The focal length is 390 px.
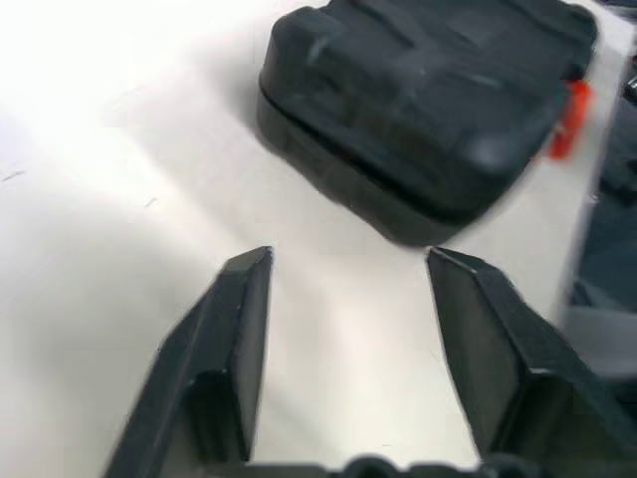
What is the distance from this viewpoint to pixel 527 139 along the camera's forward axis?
6.56 inches

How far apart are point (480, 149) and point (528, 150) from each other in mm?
29

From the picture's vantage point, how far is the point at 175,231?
0.532 feet

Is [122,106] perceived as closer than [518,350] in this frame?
No

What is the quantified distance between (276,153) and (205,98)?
50mm

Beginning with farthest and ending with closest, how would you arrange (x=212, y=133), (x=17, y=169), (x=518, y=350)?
1. (x=212, y=133)
2. (x=17, y=169)
3. (x=518, y=350)

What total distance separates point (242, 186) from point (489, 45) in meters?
0.148

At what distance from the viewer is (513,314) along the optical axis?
0.067 m

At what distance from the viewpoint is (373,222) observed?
0.188m

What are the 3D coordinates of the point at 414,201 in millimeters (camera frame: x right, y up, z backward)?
(42, 16, -172)

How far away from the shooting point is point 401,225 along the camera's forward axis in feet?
0.598

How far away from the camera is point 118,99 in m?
0.190

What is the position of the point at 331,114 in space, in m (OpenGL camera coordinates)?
(0.006, 0.056, -0.175)

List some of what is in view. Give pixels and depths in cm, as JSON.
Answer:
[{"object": "case", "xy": [427, 111], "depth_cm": 15.7}]

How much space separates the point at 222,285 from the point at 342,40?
0.137 meters

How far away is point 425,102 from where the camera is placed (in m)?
0.159

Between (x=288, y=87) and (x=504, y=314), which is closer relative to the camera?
(x=504, y=314)

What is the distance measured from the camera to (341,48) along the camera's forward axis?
16.5 cm
